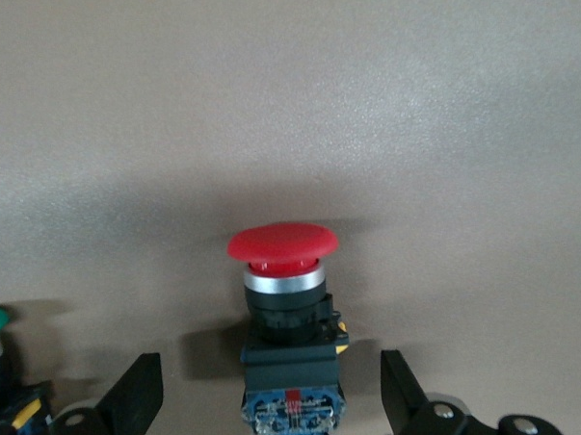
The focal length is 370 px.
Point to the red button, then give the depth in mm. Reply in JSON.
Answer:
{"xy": [283, 322], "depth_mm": 127}

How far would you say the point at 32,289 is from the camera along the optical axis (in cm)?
15.5

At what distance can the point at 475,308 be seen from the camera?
0.152 metres

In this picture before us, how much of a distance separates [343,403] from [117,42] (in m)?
0.157

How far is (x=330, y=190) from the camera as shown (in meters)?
0.147

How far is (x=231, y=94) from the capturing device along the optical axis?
143mm

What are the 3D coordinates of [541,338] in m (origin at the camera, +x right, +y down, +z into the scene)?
(0.106, 0.051, 0.153)

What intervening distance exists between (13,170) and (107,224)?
0.042 meters

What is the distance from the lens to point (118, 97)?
144 millimetres

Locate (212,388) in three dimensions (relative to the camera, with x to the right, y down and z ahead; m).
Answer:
(-0.034, 0.074, 0.160)

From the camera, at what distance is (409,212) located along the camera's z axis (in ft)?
0.485

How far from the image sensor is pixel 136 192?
0.149 m

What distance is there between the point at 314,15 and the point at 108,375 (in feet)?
0.557

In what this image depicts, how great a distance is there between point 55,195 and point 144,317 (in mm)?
61

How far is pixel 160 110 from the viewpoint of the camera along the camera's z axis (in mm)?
145

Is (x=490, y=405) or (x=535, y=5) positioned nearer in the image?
(x=535, y=5)
